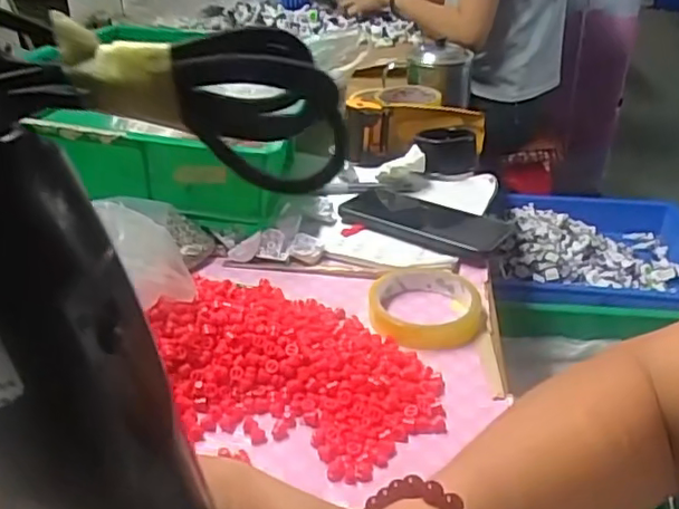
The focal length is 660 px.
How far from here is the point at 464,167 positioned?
0.791m

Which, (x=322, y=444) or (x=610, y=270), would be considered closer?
(x=322, y=444)

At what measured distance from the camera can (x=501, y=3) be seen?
1576 millimetres

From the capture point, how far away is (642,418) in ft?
0.946

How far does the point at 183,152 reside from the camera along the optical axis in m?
0.622

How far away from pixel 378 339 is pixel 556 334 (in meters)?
0.550

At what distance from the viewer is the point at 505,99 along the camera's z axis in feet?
5.162

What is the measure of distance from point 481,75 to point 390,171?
933mm

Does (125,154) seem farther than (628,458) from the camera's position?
Yes

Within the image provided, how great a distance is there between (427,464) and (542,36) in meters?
1.385

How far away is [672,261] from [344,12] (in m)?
0.997

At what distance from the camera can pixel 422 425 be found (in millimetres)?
435

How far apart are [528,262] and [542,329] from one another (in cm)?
29.9

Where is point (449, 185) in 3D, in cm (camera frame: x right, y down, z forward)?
(13.0, -8.1, 77.8)

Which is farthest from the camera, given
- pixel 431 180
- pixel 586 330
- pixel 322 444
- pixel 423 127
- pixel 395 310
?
pixel 586 330

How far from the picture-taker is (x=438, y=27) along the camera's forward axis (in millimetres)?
1609

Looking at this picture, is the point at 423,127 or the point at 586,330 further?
the point at 586,330

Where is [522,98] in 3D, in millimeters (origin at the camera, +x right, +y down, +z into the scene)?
(441, -376, 1588)

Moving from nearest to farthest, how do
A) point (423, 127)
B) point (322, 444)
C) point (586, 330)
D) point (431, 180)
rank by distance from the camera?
point (322, 444) → point (431, 180) → point (423, 127) → point (586, 330)

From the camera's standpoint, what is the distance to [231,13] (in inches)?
64.71

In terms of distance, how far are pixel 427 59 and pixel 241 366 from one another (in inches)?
25.26

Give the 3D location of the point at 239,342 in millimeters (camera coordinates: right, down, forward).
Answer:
(-73, 64, 479)

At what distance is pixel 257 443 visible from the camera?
1.398 feet
